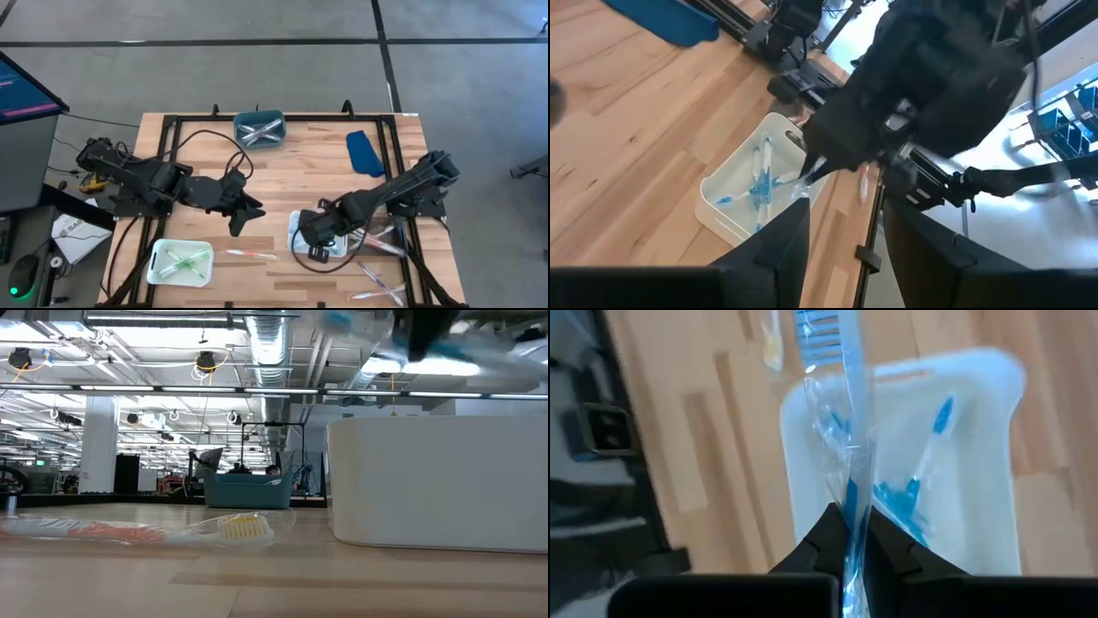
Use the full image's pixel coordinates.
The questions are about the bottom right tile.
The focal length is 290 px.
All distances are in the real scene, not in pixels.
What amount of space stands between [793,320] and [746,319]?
45 mm

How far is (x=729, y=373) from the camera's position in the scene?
0.876 feet

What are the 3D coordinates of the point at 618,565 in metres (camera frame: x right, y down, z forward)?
(-0.213, 0.106, 0.294)

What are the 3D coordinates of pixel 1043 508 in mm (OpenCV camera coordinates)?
(176, 35, 226)

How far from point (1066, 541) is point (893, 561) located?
24.3cm

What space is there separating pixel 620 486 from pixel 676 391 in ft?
0.374

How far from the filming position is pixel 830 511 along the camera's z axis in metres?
0.098

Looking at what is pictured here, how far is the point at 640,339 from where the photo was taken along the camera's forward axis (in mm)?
282

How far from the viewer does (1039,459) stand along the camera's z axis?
225mm

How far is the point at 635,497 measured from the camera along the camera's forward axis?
0.961 ft

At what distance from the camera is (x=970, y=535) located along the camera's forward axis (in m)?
0.233

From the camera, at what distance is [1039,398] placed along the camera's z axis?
8.76 inches

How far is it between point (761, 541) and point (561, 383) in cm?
23.1

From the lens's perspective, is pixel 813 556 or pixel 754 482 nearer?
pixel 813 556

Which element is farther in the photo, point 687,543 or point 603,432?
point 687,543

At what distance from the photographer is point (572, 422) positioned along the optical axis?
0.783 ft

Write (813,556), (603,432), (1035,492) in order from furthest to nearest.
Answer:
(603,432)
(1035,492)
(813,556)
